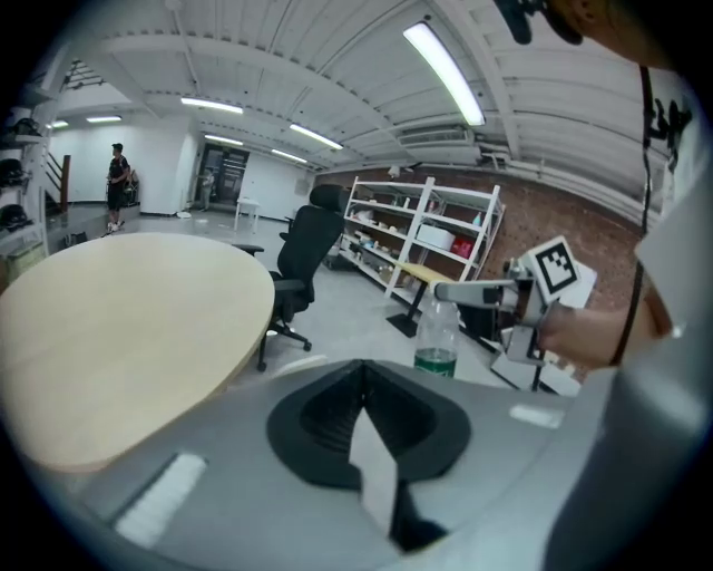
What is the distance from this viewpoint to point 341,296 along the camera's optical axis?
6.934ft

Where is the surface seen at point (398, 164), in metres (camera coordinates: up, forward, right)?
(2.490, 3.146, 0.911)

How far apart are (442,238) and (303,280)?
174.2 centimetres

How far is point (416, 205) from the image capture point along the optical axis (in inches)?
108.42

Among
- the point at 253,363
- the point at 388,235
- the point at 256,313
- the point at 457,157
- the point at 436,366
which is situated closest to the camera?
the point at 436,366

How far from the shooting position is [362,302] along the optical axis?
210.7 cm

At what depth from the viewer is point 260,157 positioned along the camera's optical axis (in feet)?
14.347

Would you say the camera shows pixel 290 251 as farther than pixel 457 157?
No

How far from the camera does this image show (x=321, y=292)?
202.0 cm

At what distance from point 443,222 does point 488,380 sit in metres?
1.962

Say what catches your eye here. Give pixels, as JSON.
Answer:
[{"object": "white paper scrap", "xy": [373, 467]}, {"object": "person", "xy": [117, 182]}, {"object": "bottle", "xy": [436, 334]}]

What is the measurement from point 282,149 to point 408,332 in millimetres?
5723

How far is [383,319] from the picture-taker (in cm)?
186.2

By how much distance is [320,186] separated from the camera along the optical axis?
1003 mm

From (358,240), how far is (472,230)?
7.027 ft

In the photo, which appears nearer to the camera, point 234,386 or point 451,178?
point 234,386

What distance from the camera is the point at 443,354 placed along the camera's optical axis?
0.189 meters

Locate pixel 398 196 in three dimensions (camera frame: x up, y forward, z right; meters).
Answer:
(1.487, 2.775, 0.756)
